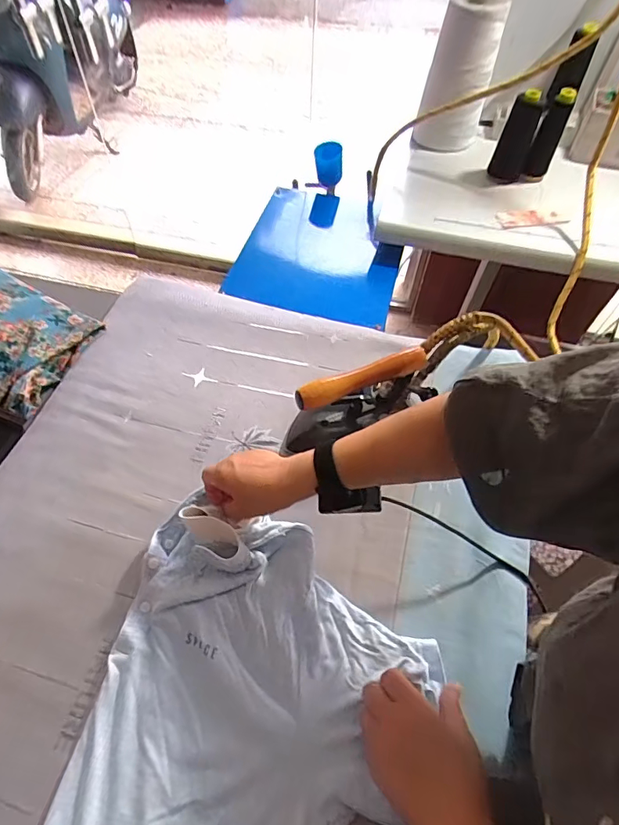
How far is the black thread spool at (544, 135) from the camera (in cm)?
113.6
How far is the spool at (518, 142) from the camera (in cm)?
113.1
